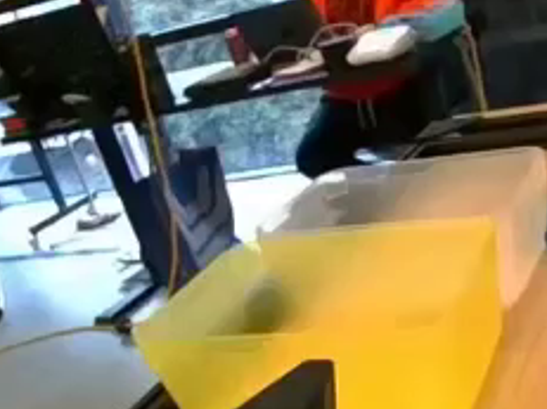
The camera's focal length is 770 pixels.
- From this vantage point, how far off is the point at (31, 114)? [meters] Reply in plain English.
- Measured from the camera, the point at (31, 114) is 2.72 m away.
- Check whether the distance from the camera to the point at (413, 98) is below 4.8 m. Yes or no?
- Yes
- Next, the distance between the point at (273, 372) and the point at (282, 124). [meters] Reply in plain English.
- A string stretched from the point at (273, 372) to the point at (282, 124) would measure 3.20 m.
